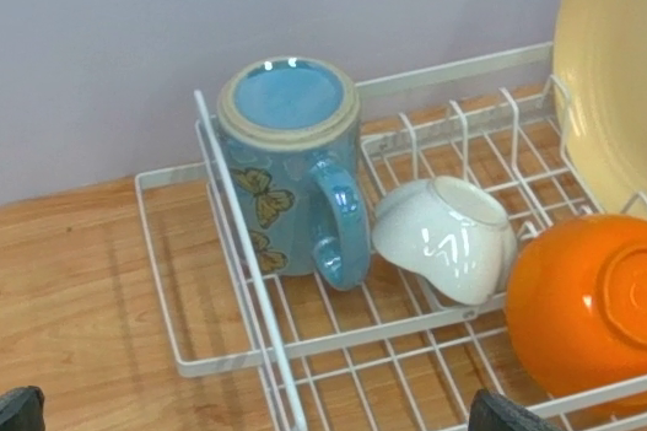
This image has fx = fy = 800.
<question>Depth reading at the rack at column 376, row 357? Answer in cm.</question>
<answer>53.4</answer>
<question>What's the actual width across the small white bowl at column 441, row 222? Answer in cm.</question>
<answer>8.6</answer>
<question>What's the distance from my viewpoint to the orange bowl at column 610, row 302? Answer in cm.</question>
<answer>41.2</answer>
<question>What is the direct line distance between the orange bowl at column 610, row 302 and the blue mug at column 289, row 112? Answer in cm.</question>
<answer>20.4</answer>
